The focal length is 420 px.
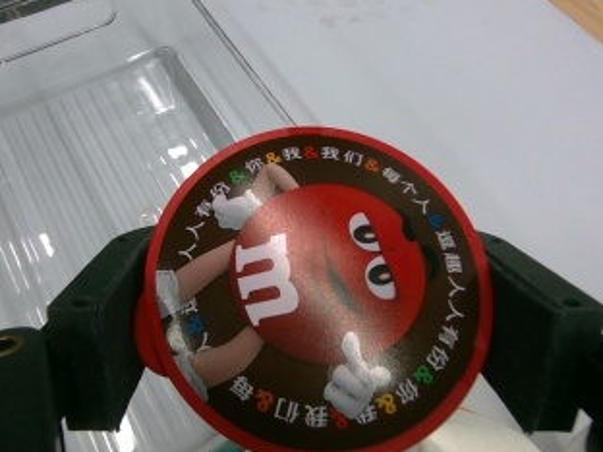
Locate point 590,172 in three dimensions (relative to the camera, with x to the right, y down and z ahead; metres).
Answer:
(0.198, -0.037, 0.305)

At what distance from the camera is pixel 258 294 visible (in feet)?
0.24

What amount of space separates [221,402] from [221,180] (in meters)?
0.04

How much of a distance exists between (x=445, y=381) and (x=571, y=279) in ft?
0.80

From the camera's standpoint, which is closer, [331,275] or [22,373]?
[22,373]

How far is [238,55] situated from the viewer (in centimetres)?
31.6

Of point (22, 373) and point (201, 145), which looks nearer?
point (22, 373)

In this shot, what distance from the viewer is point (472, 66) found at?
336 mm

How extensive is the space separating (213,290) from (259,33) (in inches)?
11.95

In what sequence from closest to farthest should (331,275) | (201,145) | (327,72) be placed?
(331,275), (201,145), (327,72)

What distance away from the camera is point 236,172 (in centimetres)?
8.0

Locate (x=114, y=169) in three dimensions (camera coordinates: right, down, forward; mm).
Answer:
(-122, -37, 265)

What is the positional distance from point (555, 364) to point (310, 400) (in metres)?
0.04

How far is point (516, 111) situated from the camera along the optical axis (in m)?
0.32

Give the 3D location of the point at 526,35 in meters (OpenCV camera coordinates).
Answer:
(0.183, -0.156, 0.357)

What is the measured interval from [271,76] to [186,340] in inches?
10.83

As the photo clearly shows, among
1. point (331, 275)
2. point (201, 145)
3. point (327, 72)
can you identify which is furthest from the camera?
point (327, 72)

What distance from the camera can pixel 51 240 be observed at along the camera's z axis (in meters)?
0.24

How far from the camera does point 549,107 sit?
32.7 cm

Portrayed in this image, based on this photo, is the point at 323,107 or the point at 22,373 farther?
the point at 323,107

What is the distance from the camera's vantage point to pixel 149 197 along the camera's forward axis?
0.26 m

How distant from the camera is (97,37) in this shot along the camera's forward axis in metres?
0.31

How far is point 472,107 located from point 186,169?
0.21 meters
